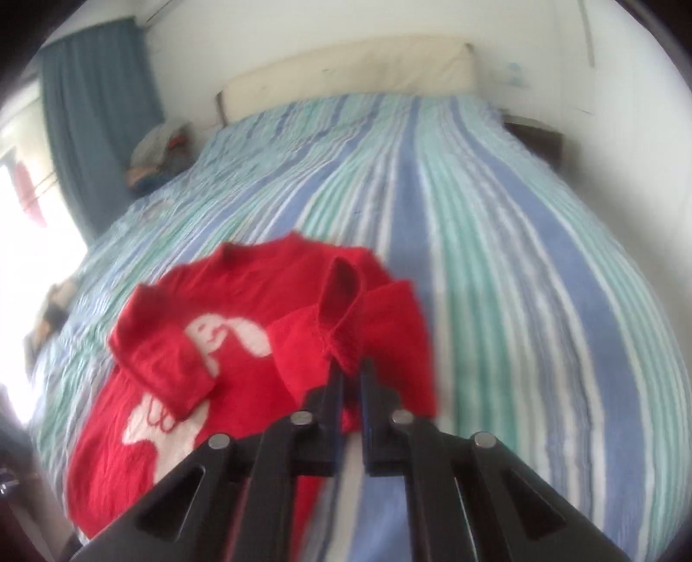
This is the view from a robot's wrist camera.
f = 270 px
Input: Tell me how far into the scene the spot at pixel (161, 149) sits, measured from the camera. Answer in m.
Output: 1.456 m
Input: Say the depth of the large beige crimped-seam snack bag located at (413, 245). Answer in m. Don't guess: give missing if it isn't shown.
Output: missing
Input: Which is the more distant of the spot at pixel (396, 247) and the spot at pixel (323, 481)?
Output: The spot at pixel (396, 247)
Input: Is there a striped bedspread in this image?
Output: Yes
